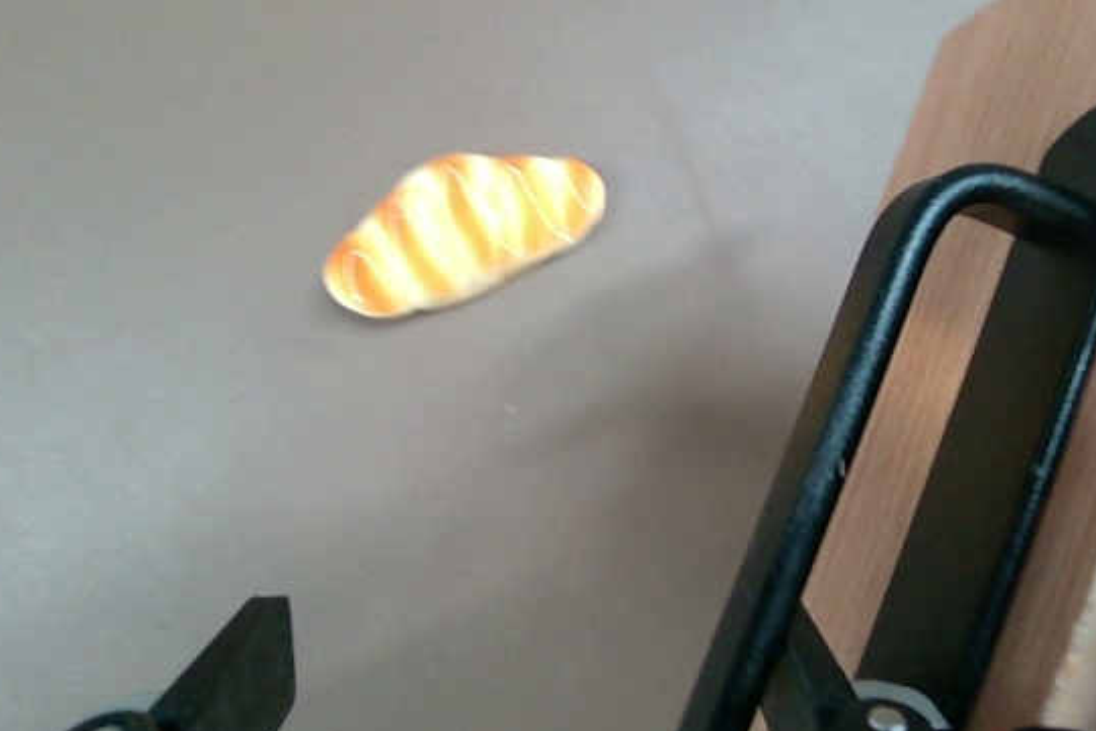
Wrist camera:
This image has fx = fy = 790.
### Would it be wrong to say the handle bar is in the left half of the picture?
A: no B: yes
B

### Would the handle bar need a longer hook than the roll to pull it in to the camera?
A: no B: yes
A

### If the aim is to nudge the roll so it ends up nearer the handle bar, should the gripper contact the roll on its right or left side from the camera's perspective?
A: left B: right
A

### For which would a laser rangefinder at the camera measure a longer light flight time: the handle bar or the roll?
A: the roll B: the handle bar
A

